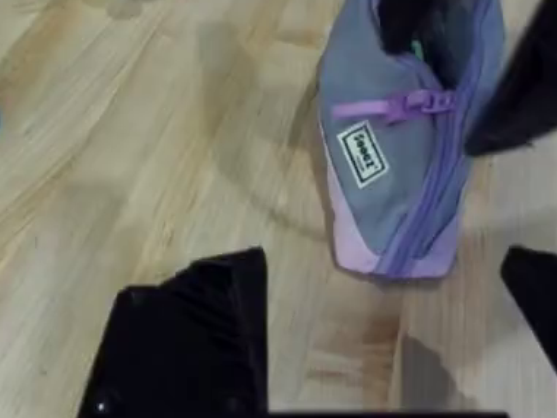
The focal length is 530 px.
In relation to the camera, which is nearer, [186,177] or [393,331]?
[393,331]

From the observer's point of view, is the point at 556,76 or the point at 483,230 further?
the point at 483,230

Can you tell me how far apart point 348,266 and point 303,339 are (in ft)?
0.175

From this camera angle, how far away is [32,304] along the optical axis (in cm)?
29.4

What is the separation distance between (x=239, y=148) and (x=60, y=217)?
0.125 m

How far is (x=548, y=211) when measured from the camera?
368 mm

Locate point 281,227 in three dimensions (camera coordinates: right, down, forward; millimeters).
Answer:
(2, 12, 338)

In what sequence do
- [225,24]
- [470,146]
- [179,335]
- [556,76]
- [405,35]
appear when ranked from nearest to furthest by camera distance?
[179,335], [556,76], [470,146], [405,35], [225,24]

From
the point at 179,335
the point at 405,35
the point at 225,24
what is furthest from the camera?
the point at 225,24

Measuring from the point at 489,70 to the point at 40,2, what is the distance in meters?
0.348

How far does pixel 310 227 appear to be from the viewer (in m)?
0.340

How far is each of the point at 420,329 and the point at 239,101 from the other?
0.669 ft

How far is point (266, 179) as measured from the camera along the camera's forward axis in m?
0.358

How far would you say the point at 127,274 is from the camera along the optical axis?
12.18 inches

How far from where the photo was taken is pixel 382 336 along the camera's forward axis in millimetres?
305

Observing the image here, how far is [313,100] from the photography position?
40.2 centimetres

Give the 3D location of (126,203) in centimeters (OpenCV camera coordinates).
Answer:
(-9.7, -0.3, 33.6)

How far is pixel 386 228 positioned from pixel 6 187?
0.236m

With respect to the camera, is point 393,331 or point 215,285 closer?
point 215,285

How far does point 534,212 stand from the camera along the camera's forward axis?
366mm

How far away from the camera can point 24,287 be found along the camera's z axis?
0.298m

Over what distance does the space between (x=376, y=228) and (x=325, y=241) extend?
0.044 metres

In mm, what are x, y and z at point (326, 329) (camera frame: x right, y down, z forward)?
(28, 69, 304)
